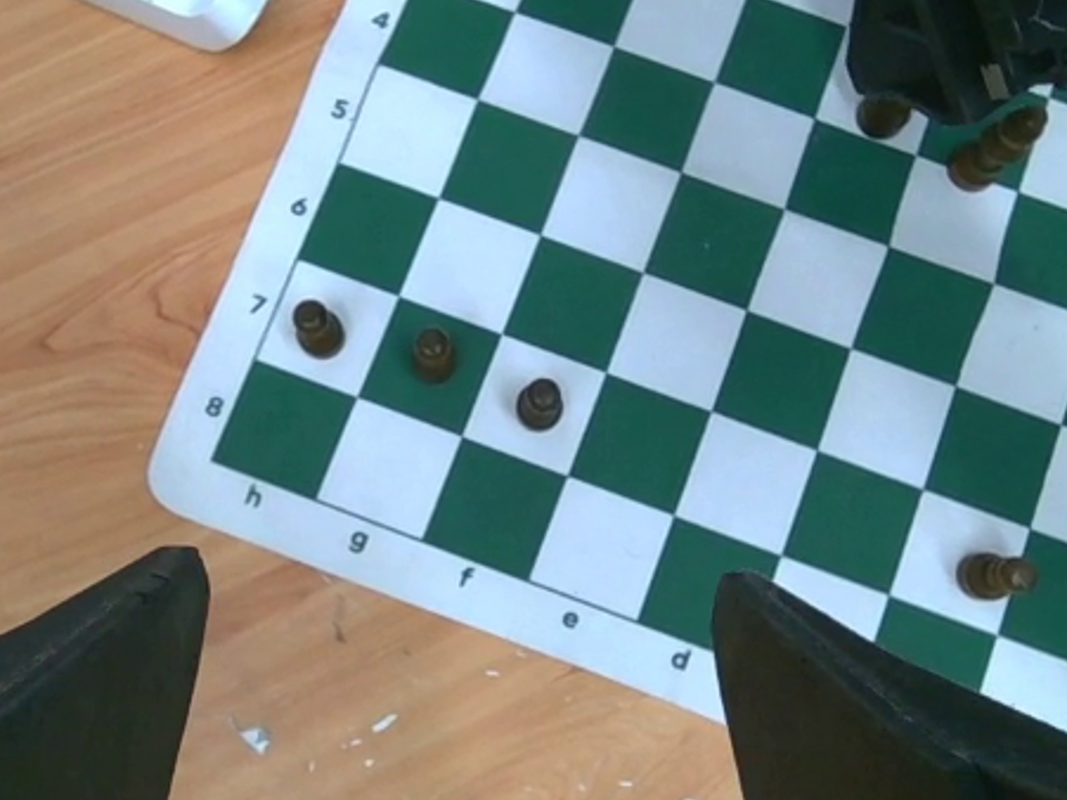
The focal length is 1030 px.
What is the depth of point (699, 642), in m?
0.33
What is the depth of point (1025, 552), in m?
0.33
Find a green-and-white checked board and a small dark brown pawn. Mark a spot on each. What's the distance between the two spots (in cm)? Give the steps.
Green-and-white checked board: pixel (897, 375), depth ≈ 34.2 cm
Small dark brown pawn: pixel (1004, 145), depth ≈ 32.4 cm
Gap across the image ≈ 7.7 cm
Depth gap = 34.2 − 32.4 = 1.8 cm
Straight-line distance = √(gap across the image² + depth gap²) = √(7.7² + 1.8²) = 7.9 cm
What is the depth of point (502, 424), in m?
0.34
